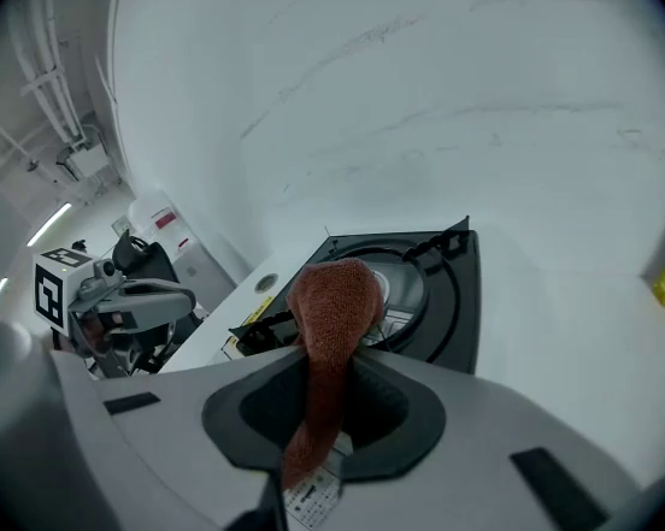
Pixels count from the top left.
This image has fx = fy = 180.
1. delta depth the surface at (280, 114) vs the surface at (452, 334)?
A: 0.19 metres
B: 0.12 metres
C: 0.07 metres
B
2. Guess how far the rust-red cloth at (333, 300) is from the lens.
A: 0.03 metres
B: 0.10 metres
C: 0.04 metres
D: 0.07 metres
B
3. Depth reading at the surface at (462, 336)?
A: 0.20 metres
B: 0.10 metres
B
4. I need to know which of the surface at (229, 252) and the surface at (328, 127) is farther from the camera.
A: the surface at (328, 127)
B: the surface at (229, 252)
B
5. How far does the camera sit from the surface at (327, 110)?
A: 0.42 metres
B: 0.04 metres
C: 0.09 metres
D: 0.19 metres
D
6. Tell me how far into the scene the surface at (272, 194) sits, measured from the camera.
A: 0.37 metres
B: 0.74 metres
A
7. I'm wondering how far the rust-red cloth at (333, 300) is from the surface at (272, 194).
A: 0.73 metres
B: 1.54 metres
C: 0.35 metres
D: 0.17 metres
C
